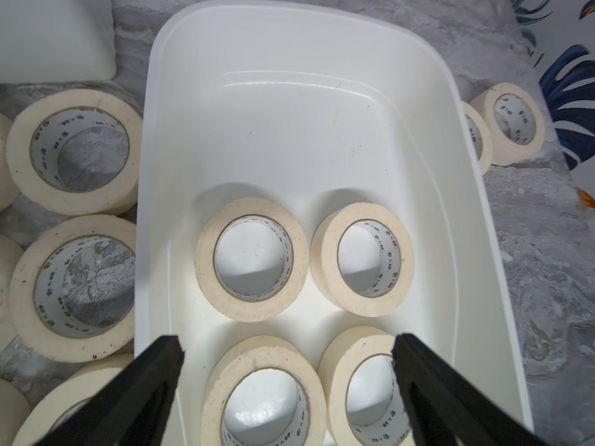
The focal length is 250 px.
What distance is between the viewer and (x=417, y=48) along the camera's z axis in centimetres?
28.8

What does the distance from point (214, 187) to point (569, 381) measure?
21.25 inches

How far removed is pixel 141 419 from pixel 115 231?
18.8cm

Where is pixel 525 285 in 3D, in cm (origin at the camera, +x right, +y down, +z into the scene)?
(32.9, 8.4, 38.2)

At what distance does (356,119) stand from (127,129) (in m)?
0.277

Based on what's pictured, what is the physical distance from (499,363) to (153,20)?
0.523 meters

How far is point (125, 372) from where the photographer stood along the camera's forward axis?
75mm

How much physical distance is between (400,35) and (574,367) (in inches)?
19.20

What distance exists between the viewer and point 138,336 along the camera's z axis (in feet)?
0.549

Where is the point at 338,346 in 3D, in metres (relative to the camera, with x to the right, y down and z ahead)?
(0.043, 0.123, 0.276)

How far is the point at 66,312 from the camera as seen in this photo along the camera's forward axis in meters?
0.226

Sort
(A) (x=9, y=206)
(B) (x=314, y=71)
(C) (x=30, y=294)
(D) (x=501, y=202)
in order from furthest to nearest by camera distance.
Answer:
1. (D) (x=501, y=202)
2. (B) (x=314, y=71)
3. (A) (x=9, y=206)
4. (C) (x=30, y=294)

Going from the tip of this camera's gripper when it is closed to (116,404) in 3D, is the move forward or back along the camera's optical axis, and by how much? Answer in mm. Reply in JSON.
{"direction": "back", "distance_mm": 33}

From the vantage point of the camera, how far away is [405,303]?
0.325 m

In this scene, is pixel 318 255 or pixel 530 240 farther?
pixel 530 240

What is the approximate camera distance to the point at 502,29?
1.542 ft

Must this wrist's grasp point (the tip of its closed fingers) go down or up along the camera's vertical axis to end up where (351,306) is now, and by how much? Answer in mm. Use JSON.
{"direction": "down", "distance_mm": 36}

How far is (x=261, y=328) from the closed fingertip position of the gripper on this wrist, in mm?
191

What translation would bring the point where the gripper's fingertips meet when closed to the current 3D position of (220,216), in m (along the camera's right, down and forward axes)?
(-0.073, -0.052, 0.148)

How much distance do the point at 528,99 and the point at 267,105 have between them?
0.419 m

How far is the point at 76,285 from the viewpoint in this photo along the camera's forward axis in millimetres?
235

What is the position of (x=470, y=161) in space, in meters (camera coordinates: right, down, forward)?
(0.185, -0.063, 0.274)

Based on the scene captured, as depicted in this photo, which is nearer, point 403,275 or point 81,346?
point 81,346

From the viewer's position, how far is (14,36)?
19.0 centimetres

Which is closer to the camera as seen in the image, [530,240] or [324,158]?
[324,158]

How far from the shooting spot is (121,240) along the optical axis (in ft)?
0.723

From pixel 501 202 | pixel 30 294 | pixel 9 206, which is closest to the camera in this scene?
pixel 30 294
